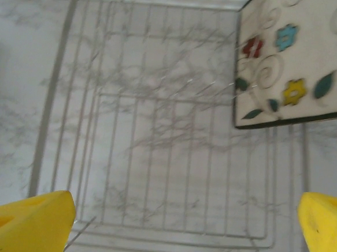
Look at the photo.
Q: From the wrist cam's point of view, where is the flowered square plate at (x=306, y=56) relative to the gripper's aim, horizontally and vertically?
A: 13.6 cm to the right, 2.6 cm up.
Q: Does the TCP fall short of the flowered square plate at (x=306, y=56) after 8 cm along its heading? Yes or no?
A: Yes.
